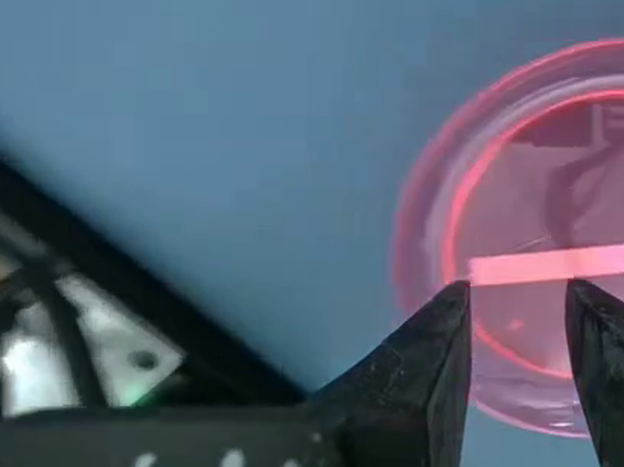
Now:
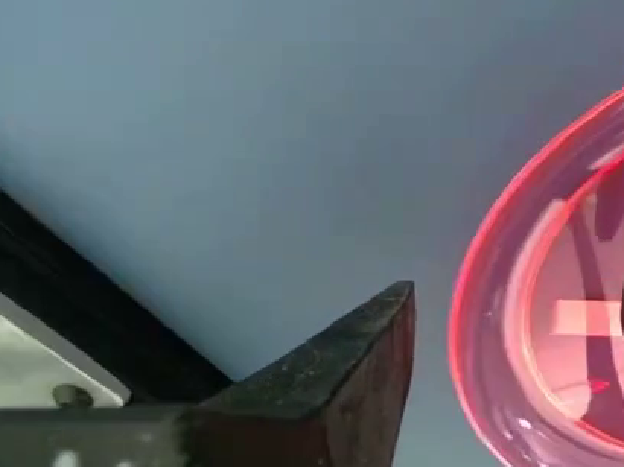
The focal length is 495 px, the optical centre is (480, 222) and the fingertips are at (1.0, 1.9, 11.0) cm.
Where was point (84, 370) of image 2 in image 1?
[152, 337]
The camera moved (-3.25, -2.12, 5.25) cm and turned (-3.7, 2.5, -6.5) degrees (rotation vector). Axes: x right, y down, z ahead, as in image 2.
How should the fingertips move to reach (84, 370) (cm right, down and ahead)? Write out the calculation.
In image 1: (152, 337)
Lens distortion: small
With the camera's turn undone = (152, 337) rotated by (3.7, -2.5, 6.5) degrees = (114, 267)
Shift in y = 267 − 370 = -103 px
Pixels from centre = 267 − 222 = 45 px
Depth = (focal length × move down − pixels from centre × move ahead) / shift = (495 × (-2.12) − 45 × 5.25) / (-103) = (-1049.4 − 236.25) / (-103) = -1285.65 / (-103) = 12.5 cm
Right of the camera ≈ -10.2 cm
Down from the camera ≈ 3.8 cm
From the fingertips = (right, down, depth) − fingertips = (-10.2, 3.8, 12.5) − (1.0, 1.9, 11.0) = (-11.2, 1.9, 1.5) cm
Would closing now pinch that exact spot? no
